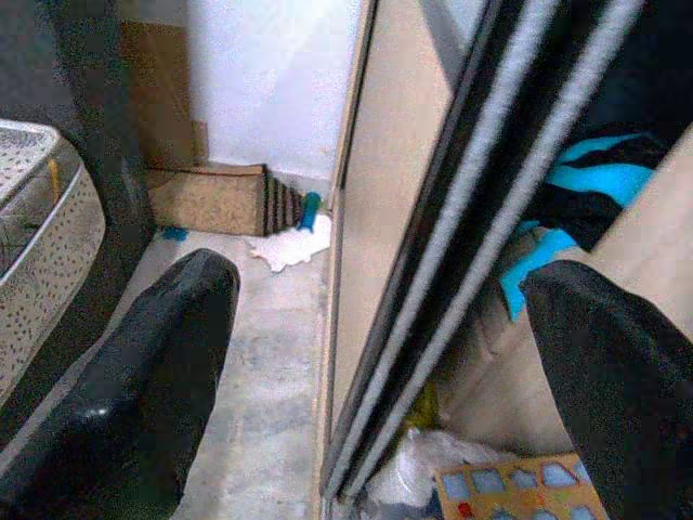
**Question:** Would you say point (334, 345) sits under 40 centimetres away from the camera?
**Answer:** no

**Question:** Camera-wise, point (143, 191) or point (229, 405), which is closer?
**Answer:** point (229, 405)

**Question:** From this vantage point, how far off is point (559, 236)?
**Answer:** 40.4 centimetres

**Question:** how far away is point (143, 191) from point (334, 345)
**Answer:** 55.2 centimetres

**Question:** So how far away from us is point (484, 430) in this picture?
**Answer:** 51.6 centimetres

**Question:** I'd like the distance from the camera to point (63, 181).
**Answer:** 69.6 centimetres

